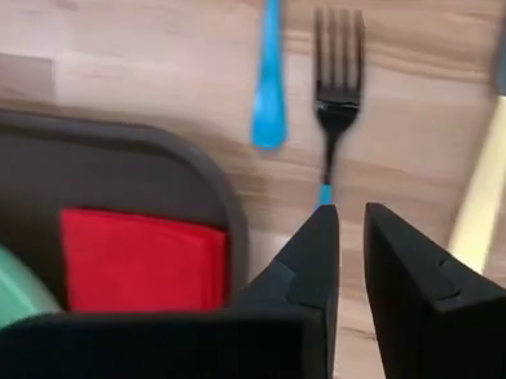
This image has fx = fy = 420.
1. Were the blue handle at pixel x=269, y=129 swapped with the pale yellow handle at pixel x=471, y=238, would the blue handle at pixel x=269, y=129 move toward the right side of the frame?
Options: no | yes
yes
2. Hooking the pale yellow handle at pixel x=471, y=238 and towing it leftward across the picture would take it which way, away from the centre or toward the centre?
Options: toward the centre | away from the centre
toward the centre
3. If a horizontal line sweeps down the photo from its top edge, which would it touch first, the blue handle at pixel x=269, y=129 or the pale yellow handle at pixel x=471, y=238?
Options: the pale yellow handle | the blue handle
the blue handle
